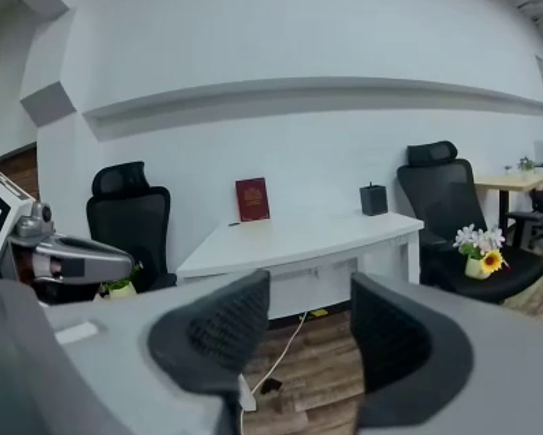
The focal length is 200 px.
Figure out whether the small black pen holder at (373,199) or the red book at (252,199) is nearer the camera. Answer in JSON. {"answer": "small black pen holder"}
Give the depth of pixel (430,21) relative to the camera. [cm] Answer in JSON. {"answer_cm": 79}
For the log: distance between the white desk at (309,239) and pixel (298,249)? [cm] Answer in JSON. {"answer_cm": 8}
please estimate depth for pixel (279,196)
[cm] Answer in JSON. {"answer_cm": 117}
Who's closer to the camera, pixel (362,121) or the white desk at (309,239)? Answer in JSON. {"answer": "white desk at (309,239)"}
